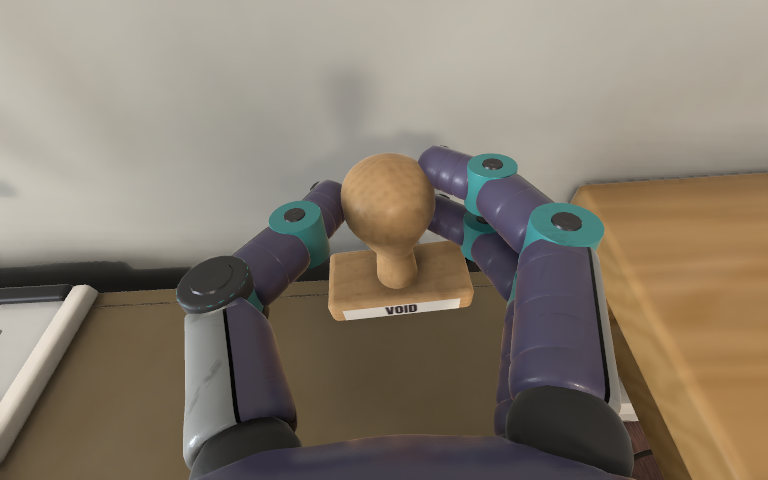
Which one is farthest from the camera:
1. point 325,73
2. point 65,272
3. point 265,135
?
point 65,272

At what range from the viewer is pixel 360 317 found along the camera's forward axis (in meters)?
0.147

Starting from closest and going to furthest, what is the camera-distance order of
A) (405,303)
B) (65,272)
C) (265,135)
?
(405,303) < (265,135) < (65,272)

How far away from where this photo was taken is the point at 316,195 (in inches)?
4.16

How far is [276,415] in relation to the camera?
0.194 feet

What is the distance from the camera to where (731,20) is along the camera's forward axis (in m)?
0.147

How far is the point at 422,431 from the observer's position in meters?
0.179

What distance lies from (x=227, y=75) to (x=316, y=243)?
116 mm

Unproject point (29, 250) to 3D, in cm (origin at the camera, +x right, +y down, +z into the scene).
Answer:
(-28.3, 0.8, 26.8)

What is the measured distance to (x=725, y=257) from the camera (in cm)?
17.8

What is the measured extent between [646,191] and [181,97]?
0.274 meters

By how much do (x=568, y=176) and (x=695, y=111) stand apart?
0.219ft

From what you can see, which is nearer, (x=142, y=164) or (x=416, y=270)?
(x=416, y=270)

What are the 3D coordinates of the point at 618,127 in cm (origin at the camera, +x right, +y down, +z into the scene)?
(13.2, -6.3, 18.8)

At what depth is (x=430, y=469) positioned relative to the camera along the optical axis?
0.039 metres

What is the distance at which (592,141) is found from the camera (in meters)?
0.195

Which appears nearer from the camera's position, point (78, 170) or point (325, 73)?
point (325, 73)

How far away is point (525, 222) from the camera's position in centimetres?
7.7

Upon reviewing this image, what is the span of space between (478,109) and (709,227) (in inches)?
5.86

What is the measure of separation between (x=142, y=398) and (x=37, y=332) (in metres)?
0.094

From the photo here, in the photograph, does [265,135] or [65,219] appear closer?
[265,135]

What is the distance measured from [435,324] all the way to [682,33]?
0.189m

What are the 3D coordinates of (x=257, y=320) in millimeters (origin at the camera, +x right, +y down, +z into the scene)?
(-28, 18, 74)
